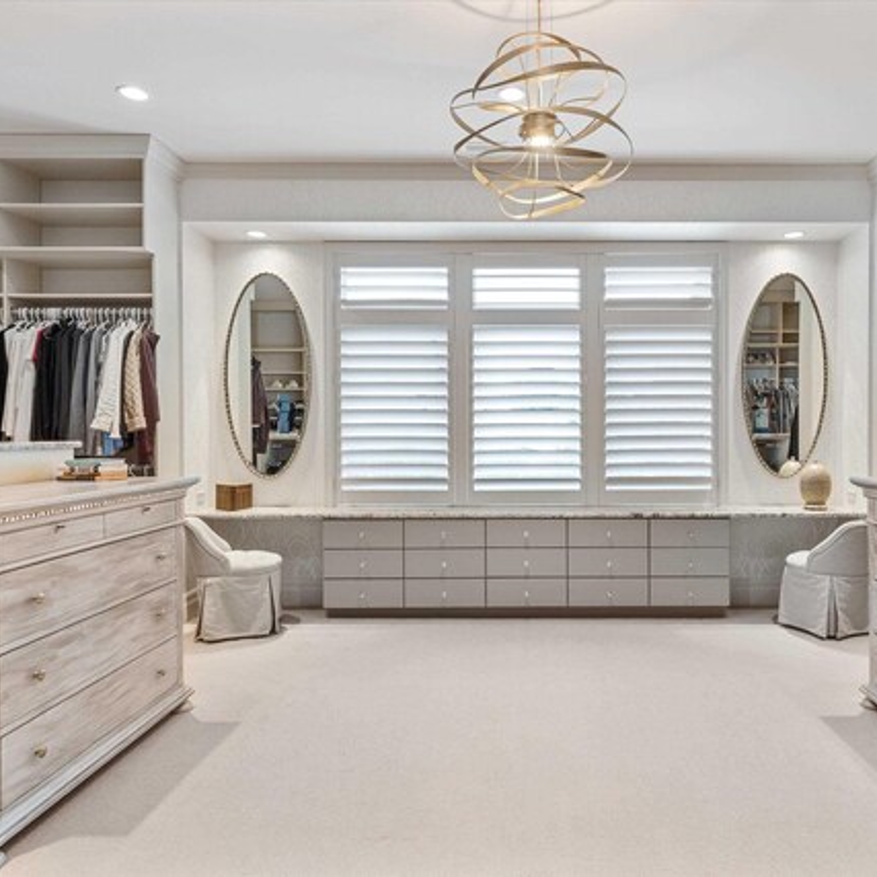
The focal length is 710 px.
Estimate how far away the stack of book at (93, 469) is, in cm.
293.9
